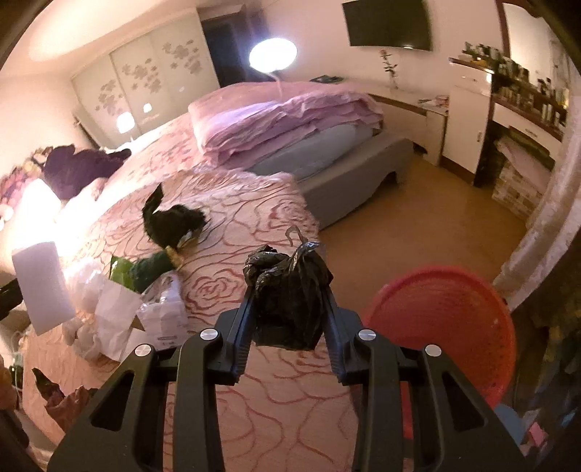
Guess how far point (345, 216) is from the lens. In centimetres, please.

110.5 cm.

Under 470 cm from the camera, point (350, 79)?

Yes.

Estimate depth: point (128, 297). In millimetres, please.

195 mm.

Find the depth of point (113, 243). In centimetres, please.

31.6 cm.

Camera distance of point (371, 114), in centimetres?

95.7 cm.

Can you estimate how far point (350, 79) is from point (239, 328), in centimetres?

271.3 cm.

